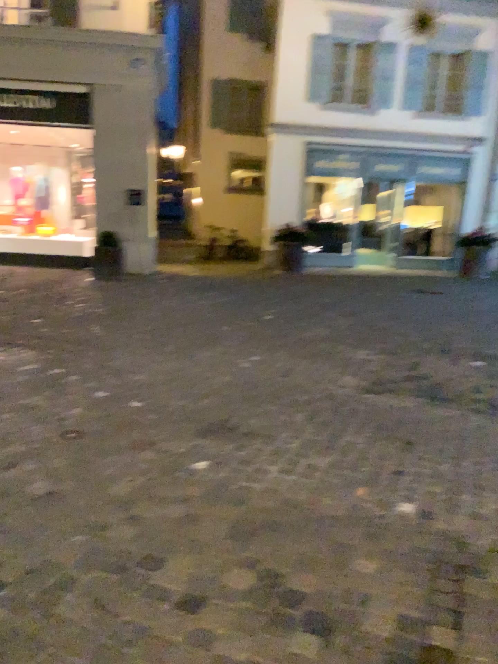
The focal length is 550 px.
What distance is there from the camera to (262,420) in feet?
11.4

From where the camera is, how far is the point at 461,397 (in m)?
4.18

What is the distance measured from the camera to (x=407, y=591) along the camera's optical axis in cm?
197

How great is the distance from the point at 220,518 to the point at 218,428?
0.98 m

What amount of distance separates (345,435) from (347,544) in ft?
3.71

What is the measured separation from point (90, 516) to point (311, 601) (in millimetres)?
996

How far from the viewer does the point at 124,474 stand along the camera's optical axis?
106 inches

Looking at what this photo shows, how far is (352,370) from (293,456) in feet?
6.03

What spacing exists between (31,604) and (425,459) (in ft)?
6.85

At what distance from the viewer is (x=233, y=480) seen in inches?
106

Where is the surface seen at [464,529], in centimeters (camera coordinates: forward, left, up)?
(235, -92, -87)

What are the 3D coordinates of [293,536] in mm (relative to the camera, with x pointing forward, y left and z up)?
(2250, -184, -866)

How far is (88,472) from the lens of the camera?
2.70 m

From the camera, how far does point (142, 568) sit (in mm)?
2029

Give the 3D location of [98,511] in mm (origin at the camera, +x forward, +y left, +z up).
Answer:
(2373, 643, -802)

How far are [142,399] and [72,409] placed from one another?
0.46 metres

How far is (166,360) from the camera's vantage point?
15.2 ft

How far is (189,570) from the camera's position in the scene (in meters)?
2.03
